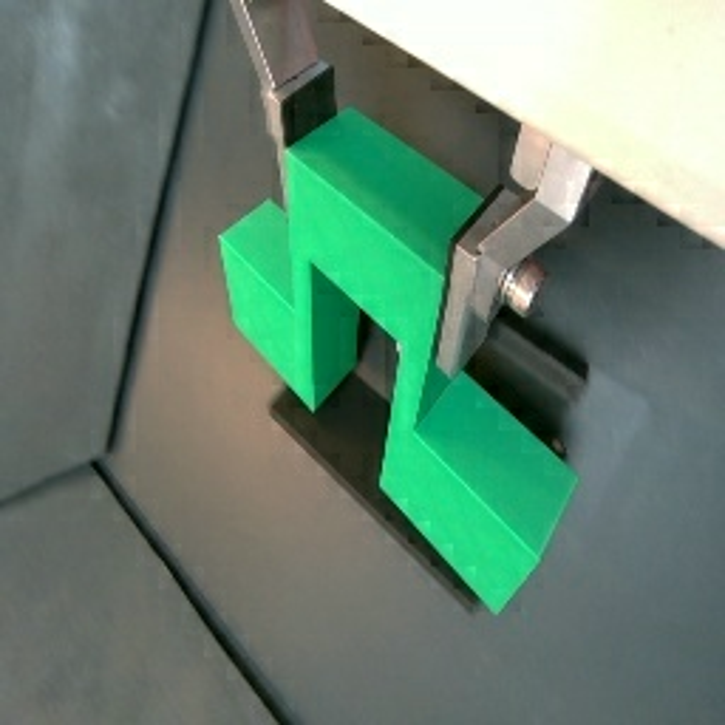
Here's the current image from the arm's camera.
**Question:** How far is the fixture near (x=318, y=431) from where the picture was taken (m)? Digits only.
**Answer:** 0.218

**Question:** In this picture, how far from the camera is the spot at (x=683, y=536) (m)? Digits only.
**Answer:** 0.177

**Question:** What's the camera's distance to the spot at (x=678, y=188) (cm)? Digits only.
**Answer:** 6.3

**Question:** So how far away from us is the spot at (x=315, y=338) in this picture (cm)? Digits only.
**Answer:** 18.6

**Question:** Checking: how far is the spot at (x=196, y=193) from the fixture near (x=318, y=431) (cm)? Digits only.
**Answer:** 15.9

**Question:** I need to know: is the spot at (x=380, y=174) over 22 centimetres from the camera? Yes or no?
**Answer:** no

